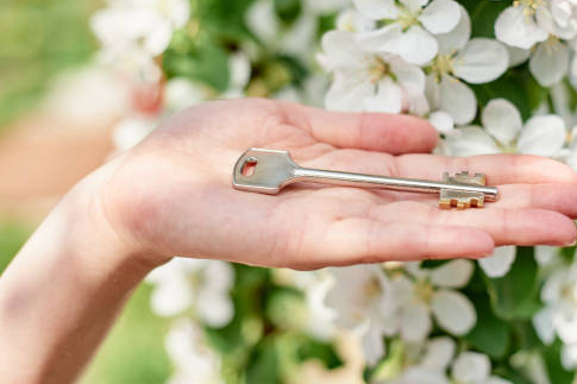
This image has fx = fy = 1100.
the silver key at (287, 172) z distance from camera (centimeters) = 39.1
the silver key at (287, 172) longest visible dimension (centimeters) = 9.2
